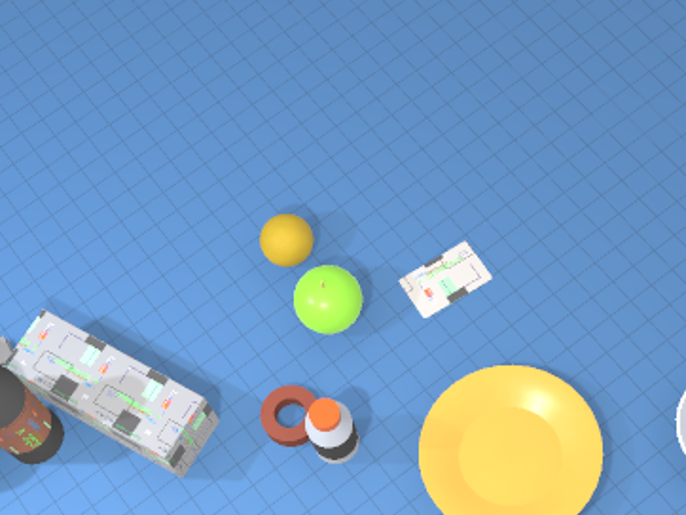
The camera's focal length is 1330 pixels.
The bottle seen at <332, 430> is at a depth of 1.28 m.
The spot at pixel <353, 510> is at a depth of 1.32 m.
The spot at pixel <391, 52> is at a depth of 1.55 m.
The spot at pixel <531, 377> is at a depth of 1.34 m.
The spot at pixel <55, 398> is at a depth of 1.35 m.
